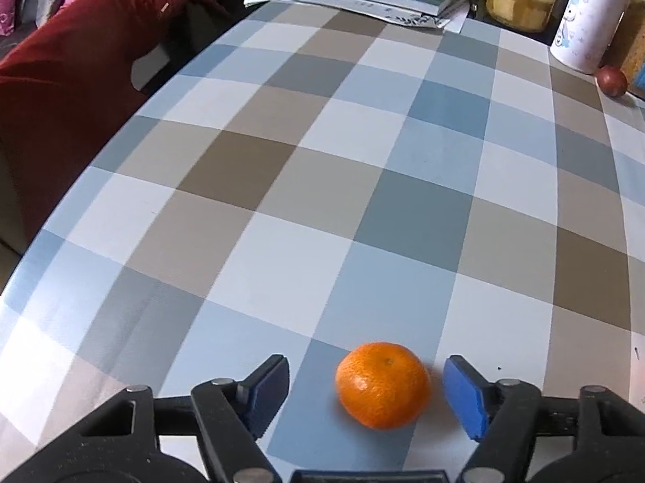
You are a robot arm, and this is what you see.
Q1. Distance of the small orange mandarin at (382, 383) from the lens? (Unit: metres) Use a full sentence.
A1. From the viewpoint of this photo, the small orange mandarin at (382, 383) is 0.158 metres away.

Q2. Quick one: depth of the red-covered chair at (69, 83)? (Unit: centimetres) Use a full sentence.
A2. Along the camera's viewing axis, the red-covered chair at (69, 83) is 26.0 centimetres out.

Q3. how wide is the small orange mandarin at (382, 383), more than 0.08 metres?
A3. no

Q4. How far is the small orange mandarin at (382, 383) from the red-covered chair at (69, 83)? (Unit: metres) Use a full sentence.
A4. Taking depth into account, the small orange mandarin at (382, 383) and the red-covered chair at (69, 83) are 0.389 metres apart.

